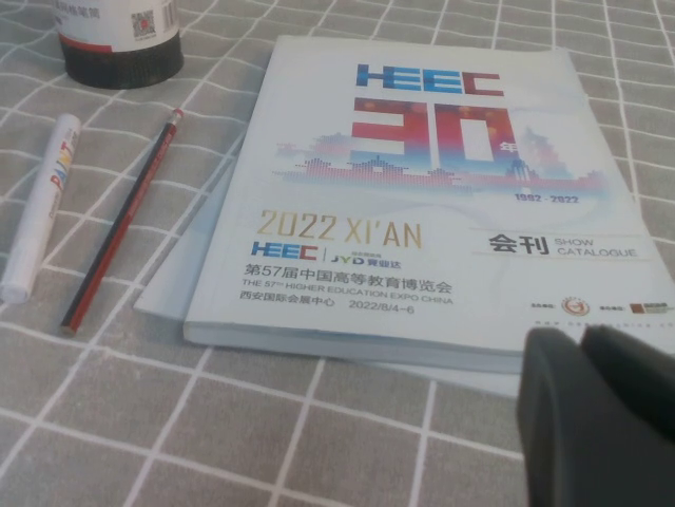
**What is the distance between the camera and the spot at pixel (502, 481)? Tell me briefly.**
I'd say 9.3 inches.

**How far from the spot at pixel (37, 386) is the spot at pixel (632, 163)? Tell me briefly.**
approx 14.0 inches

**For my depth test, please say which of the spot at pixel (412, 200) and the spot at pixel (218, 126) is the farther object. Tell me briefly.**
The spot at pixel (218, 126) is the farther one.

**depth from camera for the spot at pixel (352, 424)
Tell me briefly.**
The camera is 9.8 inches from the spot at pixel (352, 424).

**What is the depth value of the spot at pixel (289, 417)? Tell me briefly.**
Depth: 9.8 inches.

